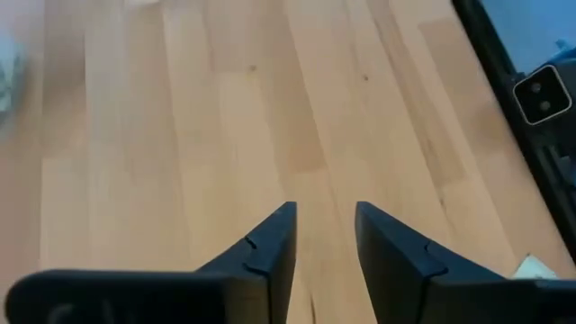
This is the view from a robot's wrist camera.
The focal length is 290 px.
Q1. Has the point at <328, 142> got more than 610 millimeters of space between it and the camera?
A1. No.

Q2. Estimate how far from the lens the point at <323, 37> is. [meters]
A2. 0.323 meters.

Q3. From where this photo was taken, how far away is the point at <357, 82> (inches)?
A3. 12.1 inches.

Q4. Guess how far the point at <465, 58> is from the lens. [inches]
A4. 12.3 inches.

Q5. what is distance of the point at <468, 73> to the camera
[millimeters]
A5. 306 millimeters.

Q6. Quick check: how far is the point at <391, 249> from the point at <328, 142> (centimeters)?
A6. 22.2 centimeters.

